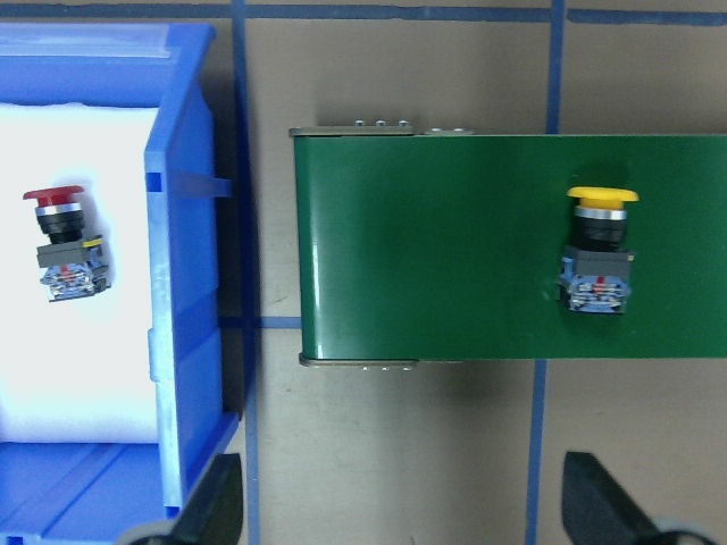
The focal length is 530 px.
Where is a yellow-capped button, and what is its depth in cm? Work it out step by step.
Location: (594, 198)
Edge pixels: (574, 196), (637, 200)
Size in pixels = √((637 - 574)² + (200 - 196)²) = 63 px
True size ≈ 3.8 cm
Distance from the camera = focal length · true size / size in pixels = 530 · 3.8 / 63 = 32.0 cm
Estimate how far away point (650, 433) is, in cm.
44.4
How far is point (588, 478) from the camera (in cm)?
12.9
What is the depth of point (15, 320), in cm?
39.8
